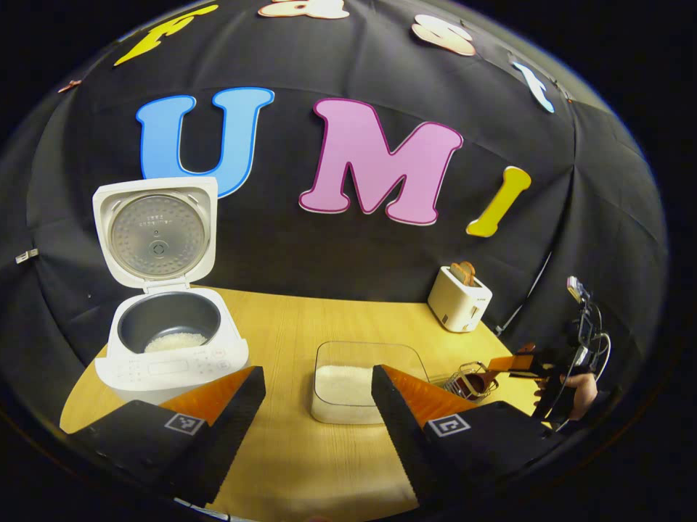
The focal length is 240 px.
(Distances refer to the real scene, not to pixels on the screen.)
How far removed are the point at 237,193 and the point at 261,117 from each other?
20.1 cm

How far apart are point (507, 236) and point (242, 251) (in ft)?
2.692

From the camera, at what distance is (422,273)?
0.729m

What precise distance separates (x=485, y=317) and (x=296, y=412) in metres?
0.895

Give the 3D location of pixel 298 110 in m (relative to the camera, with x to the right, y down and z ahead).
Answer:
(-0.087, -0.344, 0.367)

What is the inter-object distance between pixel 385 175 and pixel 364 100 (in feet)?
0.657

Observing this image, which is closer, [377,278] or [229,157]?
[229,157]

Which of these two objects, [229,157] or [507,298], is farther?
[507,298]

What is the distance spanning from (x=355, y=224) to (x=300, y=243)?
0.149 metres

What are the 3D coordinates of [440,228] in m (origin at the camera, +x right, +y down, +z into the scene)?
(0.257, -0.102, 0.608)

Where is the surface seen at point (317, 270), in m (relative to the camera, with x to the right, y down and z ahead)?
(-0.086, 0.029, 0.648)

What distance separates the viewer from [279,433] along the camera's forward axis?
0.281 meters

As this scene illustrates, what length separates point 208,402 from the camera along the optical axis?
0.257 feet

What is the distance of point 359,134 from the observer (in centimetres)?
41.8

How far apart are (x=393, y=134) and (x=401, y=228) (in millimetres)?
272

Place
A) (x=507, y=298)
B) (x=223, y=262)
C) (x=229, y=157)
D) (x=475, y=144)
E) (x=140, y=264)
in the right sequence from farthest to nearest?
(x=507, y=298), (x=223, y=262), (x=475, y=144), (x=229, y=157), (x=140, y=264)

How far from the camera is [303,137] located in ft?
1.338

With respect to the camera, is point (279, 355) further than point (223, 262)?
No

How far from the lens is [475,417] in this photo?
0.206 ft

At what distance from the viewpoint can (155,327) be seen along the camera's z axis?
1.119 feet

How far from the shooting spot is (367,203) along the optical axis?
52.8cm

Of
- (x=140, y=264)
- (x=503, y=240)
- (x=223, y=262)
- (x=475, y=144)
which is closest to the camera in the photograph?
(x=140, y=264)

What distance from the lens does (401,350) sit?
42.8 centimetres
